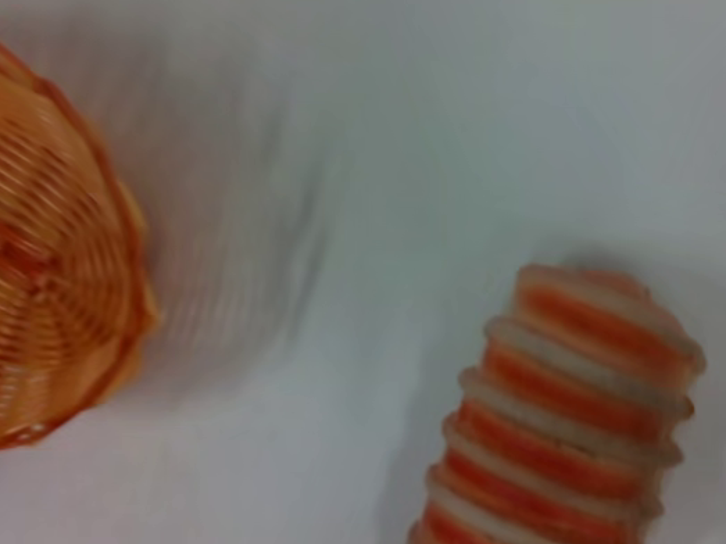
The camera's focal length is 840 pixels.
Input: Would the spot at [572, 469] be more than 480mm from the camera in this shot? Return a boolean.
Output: False
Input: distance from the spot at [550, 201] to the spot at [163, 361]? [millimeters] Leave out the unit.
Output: 144
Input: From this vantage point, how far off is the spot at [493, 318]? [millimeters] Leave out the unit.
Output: 236
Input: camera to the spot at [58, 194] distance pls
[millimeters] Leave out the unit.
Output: 309
